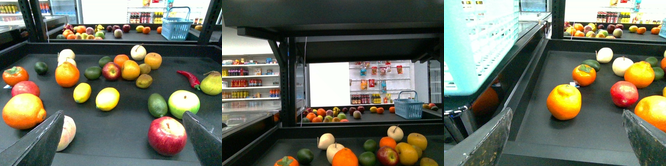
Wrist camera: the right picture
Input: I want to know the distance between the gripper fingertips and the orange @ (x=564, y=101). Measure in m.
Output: 0.268
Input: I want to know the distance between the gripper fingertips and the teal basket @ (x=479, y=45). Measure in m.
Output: 0.191
